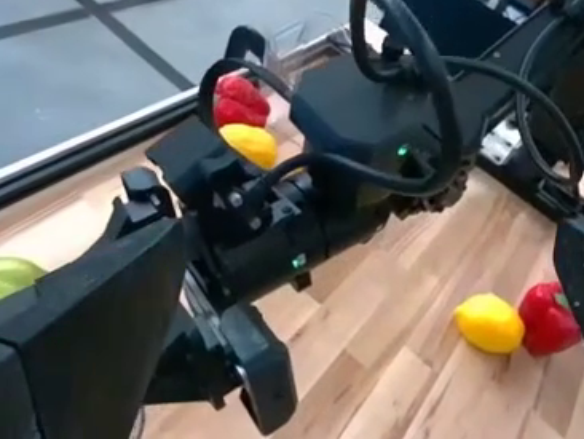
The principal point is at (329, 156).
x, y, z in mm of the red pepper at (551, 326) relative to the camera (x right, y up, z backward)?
(231, -177, -534)
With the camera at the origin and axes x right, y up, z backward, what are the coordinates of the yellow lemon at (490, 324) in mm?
(168, -175, -534)
